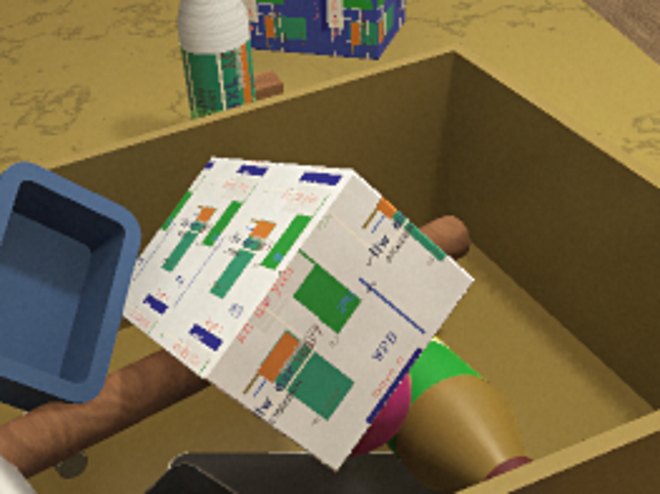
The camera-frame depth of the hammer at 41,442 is 37.2 cm.
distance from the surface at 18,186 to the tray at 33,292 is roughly 5.2 cm
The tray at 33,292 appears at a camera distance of 42.3 cm.
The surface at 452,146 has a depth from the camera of 62.1 cm.
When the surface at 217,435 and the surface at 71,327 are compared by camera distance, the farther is the surface at 217,435.
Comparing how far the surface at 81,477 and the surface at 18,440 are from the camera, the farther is the surface at 81,477.
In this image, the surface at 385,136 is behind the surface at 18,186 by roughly 20.1 cm.
